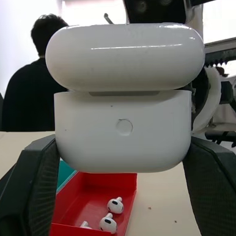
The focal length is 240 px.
The camera is separated from the spot at pixel (74, 204) by 32.0 cm.
The range from the camera to the spot at pixel (155, 136) is 8.4 cm.
The distance from the spot at pixel (147, 129) to the spot at pixel (74, 204) is 27.1 cm.
The depth of the spot at pixel (235, 200) is 6.2 cm.
The z-distance from the camera to the spot at pixel (167, 57) is 7.5 cm.
The camera depth at the spot at pixel (149, 79) is 7.7 cm.
The straight-line distance between the spot at pixel (149, 79) and the spot at pixel (167, 57) is 0.9 cm.
